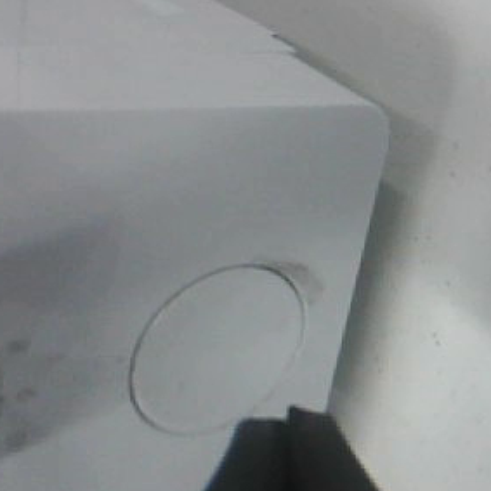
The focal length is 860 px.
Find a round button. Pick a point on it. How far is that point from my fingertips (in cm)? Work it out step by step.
Where the fingertips would meet: at (282, 478), depth ~ 12.0 cm
Round button: at (217, 349), depth ~ 15.4 cm
Forward = object depth - fingertip depth = 15.4 - 12.0 = 3.4 cm
Right of the fingertips ~ -1.2 cm
Down from the fingertips ~ -1.4 cm
Straight-line distance = sqrt(forward**2 + right**2 + down**2) = sqrt(3.4**2 + (-1.2)**2 + (-1.4)**2) = 3.9 cm
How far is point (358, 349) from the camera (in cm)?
19.8
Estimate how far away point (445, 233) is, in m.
0.170
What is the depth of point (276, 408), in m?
0.171
